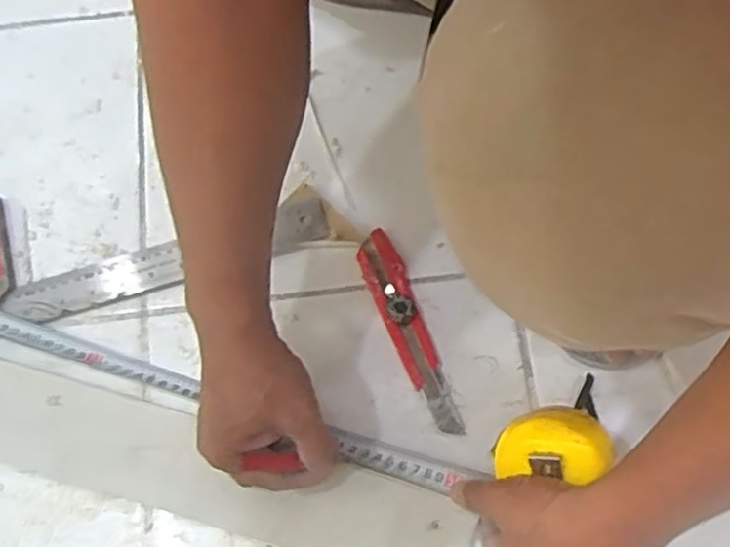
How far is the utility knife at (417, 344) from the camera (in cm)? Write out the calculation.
Edge pixels: (371, 231), (459, 435)
Physical span parallel to the image plane ≈ 17.3 cm
Span in the image = sqrt((459 - 371)^2 + (435 - 231)^2) = 222 px
Focal length ≈ 700 px
Depth = focal length * physical span / span in the image = 700 * 17.3 / 222 = 54.5 cm
